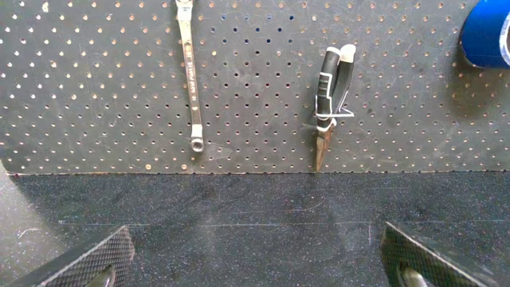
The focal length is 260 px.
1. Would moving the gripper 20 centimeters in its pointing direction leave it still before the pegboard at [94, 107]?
Yes
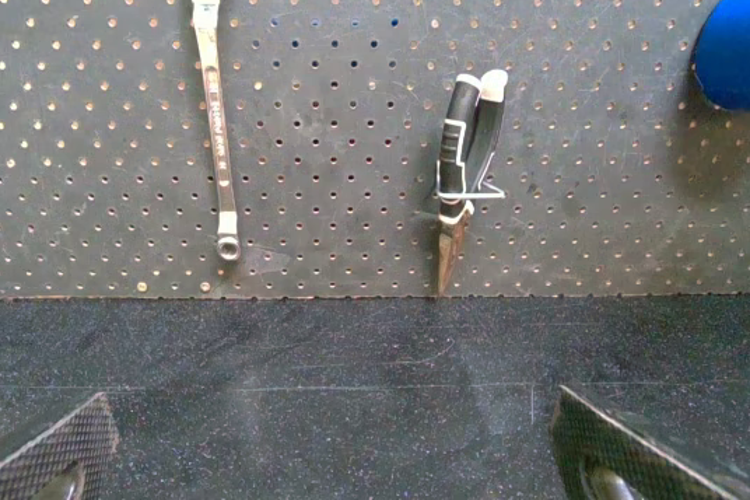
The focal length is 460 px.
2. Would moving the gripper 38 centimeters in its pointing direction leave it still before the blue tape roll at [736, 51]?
No
